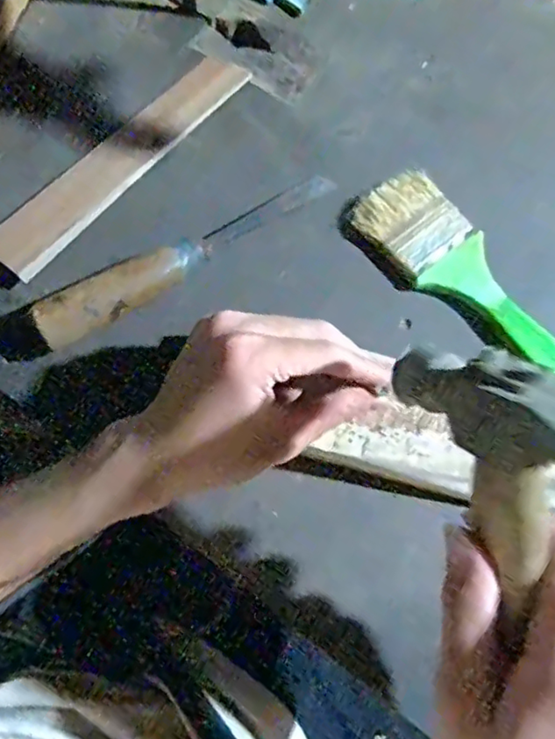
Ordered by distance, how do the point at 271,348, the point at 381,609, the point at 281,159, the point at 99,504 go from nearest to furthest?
the point at 271,348 → the point at 99,504 → the point at 381,609 → the point at 281,159

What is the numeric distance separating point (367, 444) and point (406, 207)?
0.564 ft

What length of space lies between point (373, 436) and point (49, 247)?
0.794 ft

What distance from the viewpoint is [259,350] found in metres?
0.278

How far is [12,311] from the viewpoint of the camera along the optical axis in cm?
38.6

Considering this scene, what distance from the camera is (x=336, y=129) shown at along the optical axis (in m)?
0.431

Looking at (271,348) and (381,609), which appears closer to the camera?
(271,348)

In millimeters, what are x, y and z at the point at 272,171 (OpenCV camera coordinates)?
(-4, -142, 413)

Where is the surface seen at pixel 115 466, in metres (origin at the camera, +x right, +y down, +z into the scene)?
(-0.085, 0.050, 0.309)

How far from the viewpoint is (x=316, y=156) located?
16.58 inches

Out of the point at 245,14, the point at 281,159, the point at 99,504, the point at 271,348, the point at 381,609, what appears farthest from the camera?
the point at 245,14

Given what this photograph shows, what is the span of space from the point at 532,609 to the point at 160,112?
380 mm

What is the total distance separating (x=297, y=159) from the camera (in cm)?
41.8

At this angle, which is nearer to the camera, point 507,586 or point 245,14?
point 507,586

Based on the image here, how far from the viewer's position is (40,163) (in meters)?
0.430

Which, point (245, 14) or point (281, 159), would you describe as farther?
point (245, 14)

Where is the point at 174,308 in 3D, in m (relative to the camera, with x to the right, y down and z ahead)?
(-0.068, -0.041, 0.385)

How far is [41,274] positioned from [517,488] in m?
0.310

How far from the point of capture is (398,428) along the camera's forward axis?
339 millimetres

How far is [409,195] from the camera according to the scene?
1.337 feet

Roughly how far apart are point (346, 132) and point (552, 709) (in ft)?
1.197

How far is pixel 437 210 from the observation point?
1.325 ft

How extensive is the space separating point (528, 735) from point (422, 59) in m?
0.435
